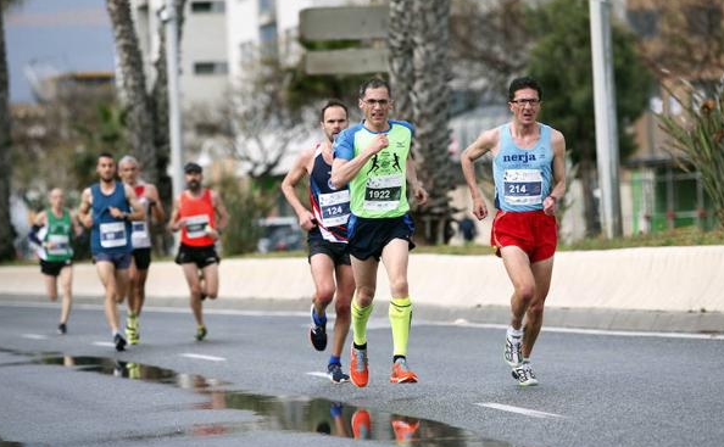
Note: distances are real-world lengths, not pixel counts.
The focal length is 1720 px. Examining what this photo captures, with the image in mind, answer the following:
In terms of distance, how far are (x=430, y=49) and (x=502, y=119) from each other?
3301 cm

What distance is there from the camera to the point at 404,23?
1095 inches

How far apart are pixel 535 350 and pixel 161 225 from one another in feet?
75.3

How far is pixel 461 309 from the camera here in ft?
67.9

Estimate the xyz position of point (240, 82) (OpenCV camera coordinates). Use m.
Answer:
(-5.19, -6.05, 73.76)

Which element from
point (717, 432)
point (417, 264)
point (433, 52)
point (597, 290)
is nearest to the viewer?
point (717, 432)

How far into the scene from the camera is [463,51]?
55517 mm

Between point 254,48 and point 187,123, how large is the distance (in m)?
6.33

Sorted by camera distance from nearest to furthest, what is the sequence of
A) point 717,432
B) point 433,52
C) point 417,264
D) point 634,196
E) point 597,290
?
point 717,432 < point 597,290 < point 417,264 < point 433,52 < point 634,196

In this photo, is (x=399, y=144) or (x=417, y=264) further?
(x=417, y=264)

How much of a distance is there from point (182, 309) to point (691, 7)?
21.4 m

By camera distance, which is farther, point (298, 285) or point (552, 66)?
point (552, 66)

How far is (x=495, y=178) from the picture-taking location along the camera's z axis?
11.9m

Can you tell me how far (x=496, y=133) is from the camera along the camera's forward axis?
470 inches

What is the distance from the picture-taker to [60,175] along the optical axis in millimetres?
71174

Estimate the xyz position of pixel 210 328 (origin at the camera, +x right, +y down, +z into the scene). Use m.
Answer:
(-1.90, 1.31, 21.57)

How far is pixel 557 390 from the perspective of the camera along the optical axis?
1153cm

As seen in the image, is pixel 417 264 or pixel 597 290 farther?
pixel 417 264

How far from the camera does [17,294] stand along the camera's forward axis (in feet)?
128

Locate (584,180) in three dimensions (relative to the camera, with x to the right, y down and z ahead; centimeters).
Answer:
(599, -115, 4645)

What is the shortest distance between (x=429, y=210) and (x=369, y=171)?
52.9ft

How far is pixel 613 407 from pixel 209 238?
9.43 m

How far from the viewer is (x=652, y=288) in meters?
17.1
